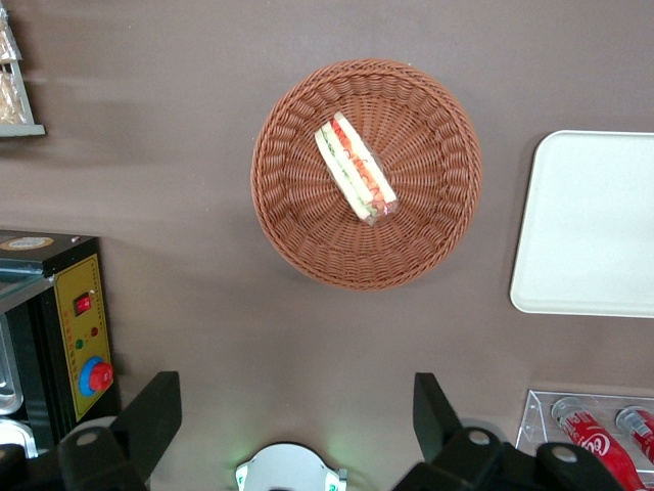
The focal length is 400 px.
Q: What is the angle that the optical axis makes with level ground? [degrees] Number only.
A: 73
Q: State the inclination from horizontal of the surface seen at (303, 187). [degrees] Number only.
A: 2
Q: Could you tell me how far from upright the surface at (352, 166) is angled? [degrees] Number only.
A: 42
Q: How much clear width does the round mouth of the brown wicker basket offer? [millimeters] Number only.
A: 273
